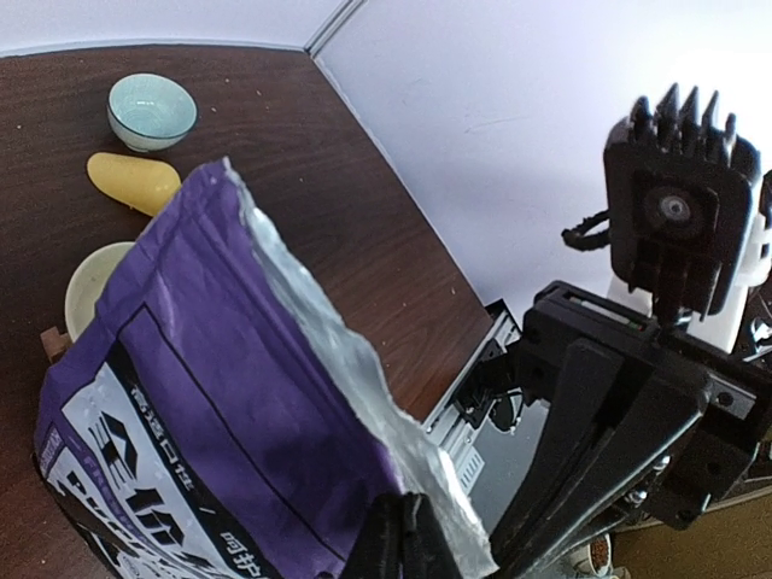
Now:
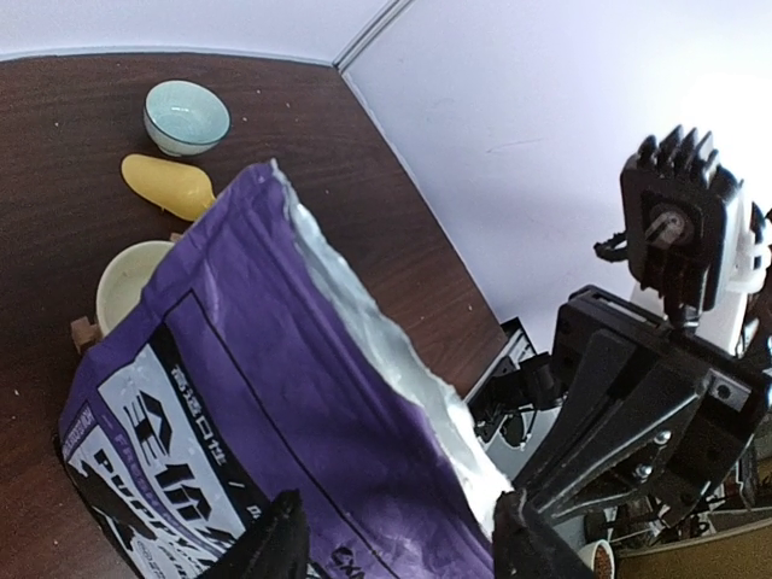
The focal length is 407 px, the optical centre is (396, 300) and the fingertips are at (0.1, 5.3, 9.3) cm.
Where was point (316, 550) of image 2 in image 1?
[297, 577]
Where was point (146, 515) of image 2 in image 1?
[124, 536]
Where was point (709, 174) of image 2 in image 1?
[731, 147]
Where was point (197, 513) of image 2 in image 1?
[170, 538]
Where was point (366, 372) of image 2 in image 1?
[333, 392]
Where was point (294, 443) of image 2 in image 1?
[265, 466]
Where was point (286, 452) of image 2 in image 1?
[257, 476]
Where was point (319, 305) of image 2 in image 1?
[281, 319]
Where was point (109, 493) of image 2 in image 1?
[87, 514]
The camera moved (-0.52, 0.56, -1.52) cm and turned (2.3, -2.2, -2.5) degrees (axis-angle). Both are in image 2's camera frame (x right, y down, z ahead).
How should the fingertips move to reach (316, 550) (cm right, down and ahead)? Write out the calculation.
Match in image 1: (297, 577)
Lens distortion: too large to triangulate
Depth ≈ 11.7 cm
Right of the camera ≈ -2.7 cm
Down from the camera ≈ 8.4 cm
From the fingertips = (right, down, depth) - fingertips = (-2.7, 8.4, 11.7) - (0.1, 5.3, 9.3) = (-2.8, 3.1, 2.4) cm
Between the fingers? no
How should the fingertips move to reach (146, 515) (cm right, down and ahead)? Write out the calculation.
Match in image 1: (124, 536)
Lens distortion: too large to triangulate
Depth ≈ 16.0 cm
Right of the camera ≈ -12.7 cm
Down from the camera ≈ 10.9 cm
From the fingertips = (right, down, depth) - fingertips = (-12.7, 10.9, 16.0) - (0.1, 5.3, 9.3) = (-12.8, 5.6, 6.7) cm
Between the fingers? no
